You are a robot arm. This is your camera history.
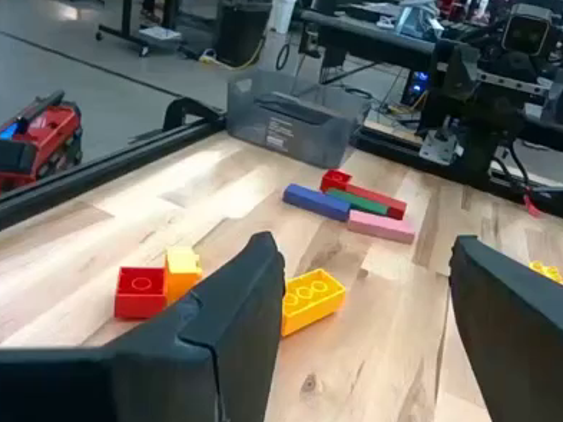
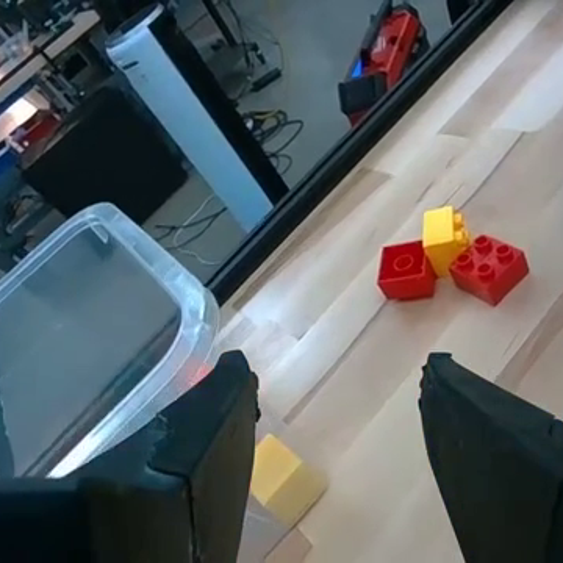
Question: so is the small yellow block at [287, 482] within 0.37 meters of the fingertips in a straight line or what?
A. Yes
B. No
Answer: A

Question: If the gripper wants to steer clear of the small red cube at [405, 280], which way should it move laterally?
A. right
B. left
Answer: B

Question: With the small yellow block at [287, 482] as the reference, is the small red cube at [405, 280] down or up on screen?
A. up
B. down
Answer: A

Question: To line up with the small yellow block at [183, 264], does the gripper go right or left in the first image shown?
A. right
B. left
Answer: B

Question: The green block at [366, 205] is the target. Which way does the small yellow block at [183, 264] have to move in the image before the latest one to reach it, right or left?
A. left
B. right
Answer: B

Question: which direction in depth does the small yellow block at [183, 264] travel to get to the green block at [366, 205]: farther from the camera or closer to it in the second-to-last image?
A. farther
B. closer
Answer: A

